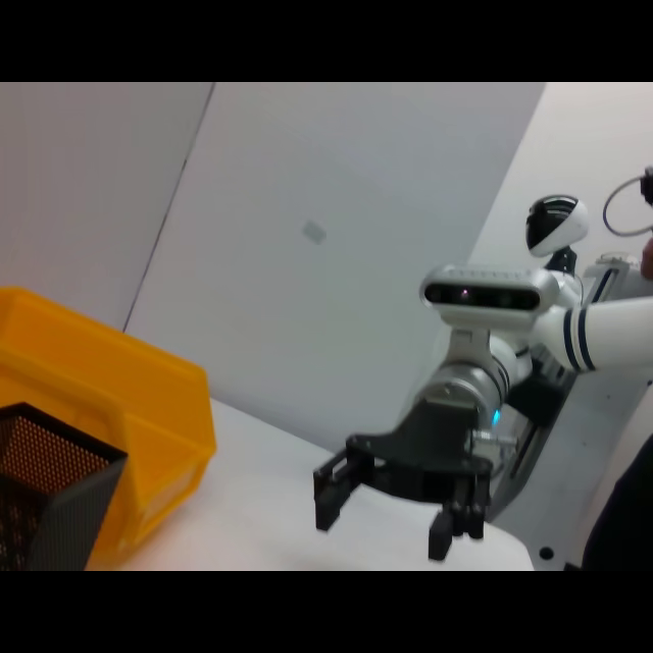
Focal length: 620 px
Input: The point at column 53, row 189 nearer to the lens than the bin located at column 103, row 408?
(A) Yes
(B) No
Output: (B) No
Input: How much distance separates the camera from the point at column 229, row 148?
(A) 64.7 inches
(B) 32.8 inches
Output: (B) 32.8 inches
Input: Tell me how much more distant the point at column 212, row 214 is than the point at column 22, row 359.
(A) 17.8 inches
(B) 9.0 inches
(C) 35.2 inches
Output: (A) 17.8 inches
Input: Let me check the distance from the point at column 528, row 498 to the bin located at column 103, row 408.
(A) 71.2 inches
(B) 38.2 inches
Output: (A) 71.2 inches
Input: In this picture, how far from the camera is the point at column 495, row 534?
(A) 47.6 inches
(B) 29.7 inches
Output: (B) 29.7 inches
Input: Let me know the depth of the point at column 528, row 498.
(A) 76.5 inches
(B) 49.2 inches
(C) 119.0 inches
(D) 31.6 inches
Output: (A) 76.5 inches
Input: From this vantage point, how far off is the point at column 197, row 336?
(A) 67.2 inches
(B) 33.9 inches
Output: (B) 33.9 inches
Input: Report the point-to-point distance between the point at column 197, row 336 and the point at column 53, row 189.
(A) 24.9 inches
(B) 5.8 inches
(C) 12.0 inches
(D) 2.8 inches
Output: (C) 12.0 inches
